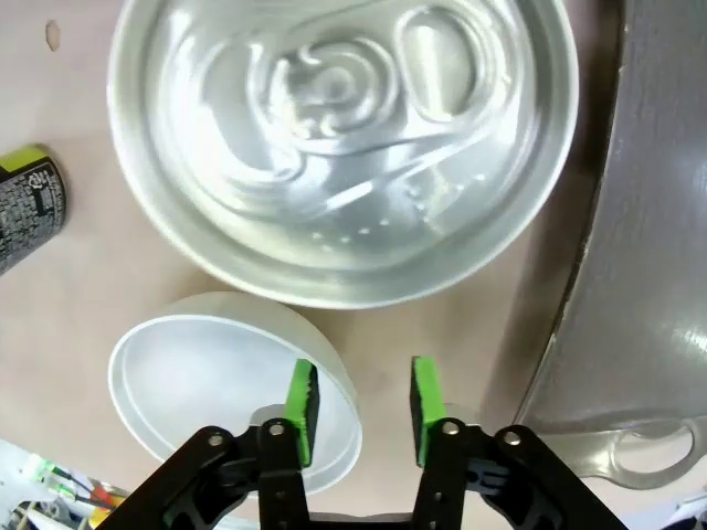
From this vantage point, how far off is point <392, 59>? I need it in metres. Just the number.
0.13

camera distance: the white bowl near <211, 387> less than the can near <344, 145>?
No.

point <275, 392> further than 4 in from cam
Yes.

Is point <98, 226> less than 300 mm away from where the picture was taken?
Yes.

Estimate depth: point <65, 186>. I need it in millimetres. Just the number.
157

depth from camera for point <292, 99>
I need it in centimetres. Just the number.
13

